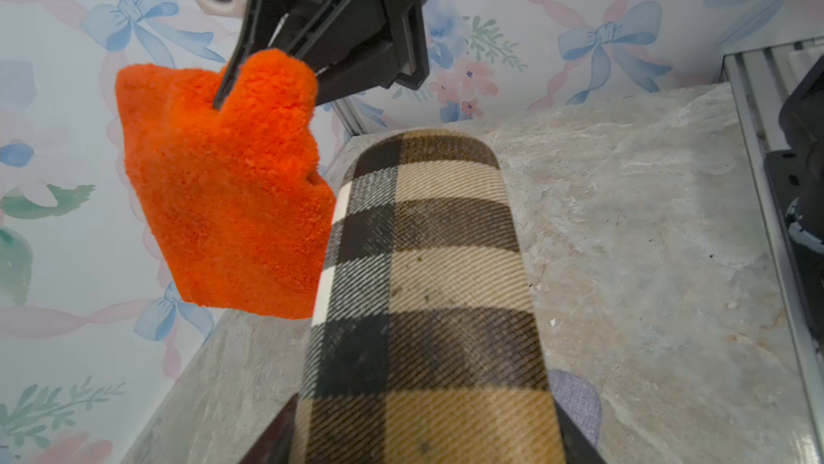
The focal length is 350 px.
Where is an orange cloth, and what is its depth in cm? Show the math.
Pixel: (236, 200)
Opposite edges: (140, 201), (322, 178)
Apparent size = sqrt((322 - 140)^2 + (201 - 178)^2) = 183 px
Real size ≈ 8.2 cm
Depth = focal length * real size / apparent size = 350 * 8.2 / 183 = 15.7 cm
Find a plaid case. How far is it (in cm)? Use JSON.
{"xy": [428, 429], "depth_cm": 6.8}
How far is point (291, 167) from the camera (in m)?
0.141
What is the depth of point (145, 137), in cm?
14.5
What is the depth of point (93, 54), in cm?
48.3
